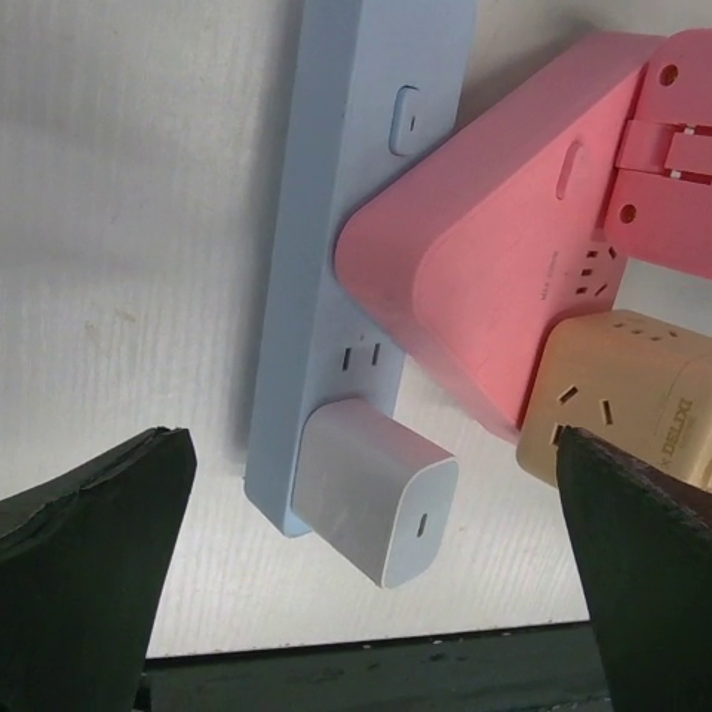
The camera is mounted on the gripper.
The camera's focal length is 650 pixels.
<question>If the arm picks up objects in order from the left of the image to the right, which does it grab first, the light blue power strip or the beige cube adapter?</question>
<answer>the light blue power strip</answer>
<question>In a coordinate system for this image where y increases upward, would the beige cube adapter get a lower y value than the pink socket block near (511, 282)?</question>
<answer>yes</answer>
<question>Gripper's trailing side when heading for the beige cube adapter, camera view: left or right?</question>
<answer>left</answer>
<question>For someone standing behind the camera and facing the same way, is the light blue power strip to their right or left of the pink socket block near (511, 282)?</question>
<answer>left</answer>
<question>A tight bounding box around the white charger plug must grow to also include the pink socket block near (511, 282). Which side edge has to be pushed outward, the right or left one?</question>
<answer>right</answer>
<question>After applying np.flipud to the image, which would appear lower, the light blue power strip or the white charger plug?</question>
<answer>the light blue power strip</answer>
